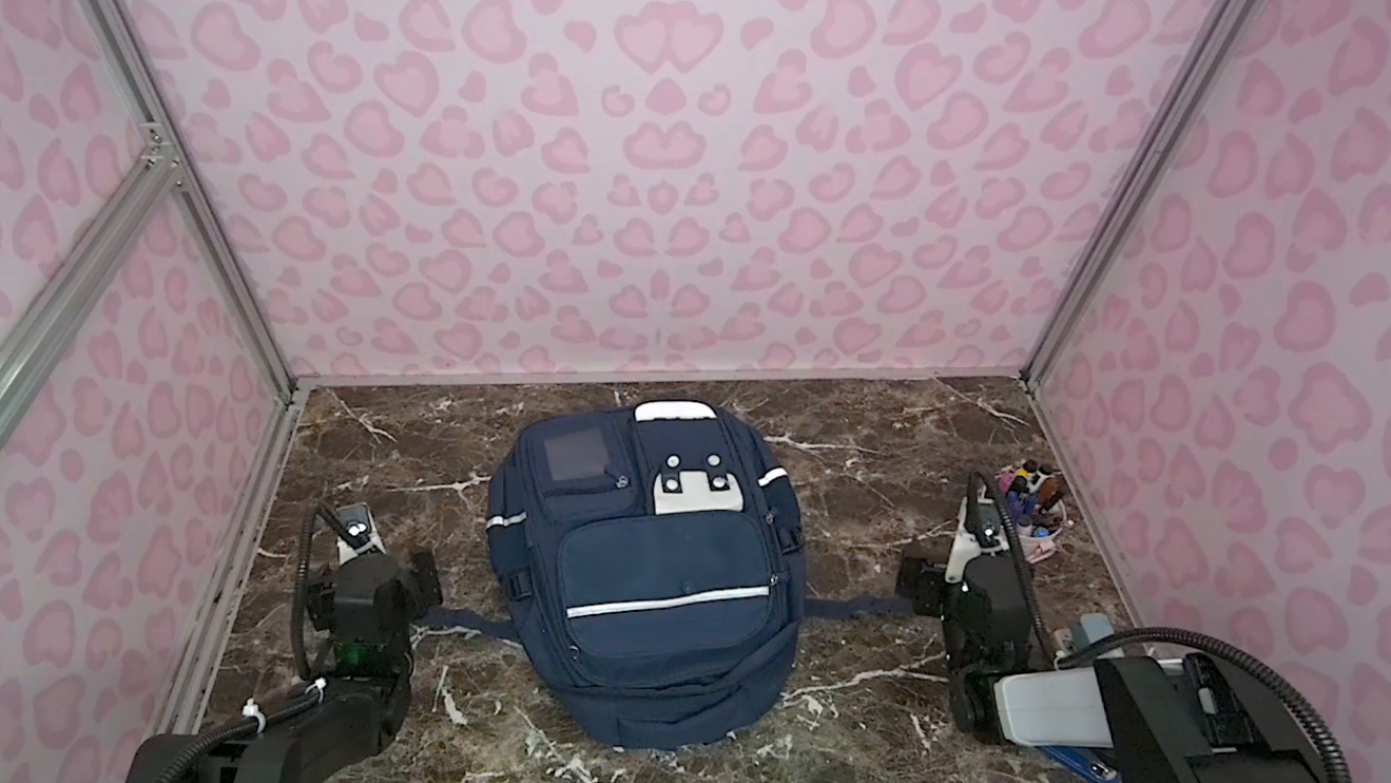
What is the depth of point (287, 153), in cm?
98.4
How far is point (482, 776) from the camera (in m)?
0.857
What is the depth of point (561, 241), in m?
1.086
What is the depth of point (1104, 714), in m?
0.524
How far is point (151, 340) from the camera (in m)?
0.952
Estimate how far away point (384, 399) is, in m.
1.217
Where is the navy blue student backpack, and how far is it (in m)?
(650, 555), 0.909 m
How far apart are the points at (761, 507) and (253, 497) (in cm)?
72.9
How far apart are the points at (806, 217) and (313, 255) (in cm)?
67.8
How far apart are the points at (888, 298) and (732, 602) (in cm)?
55.0
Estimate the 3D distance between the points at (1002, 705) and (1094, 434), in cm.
62.8
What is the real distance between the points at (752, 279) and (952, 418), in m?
0.370
